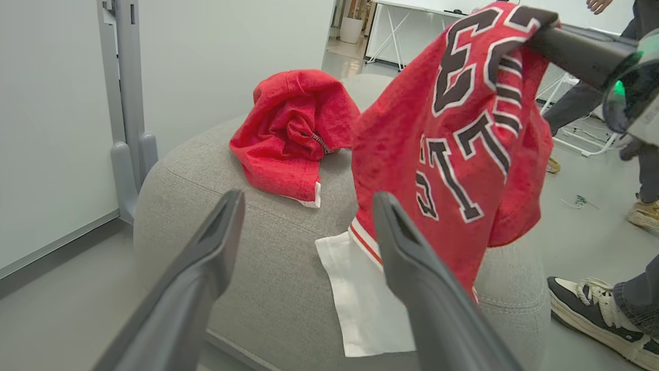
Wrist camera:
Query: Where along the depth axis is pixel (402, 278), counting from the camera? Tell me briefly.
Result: The depth is 84 millimetres.
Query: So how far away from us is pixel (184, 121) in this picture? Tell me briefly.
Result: Pixel (184, 121) sits about 781 millimetres away.
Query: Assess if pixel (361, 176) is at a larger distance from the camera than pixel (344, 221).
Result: No.
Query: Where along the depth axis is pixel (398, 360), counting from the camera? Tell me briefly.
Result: 348 millimetres.
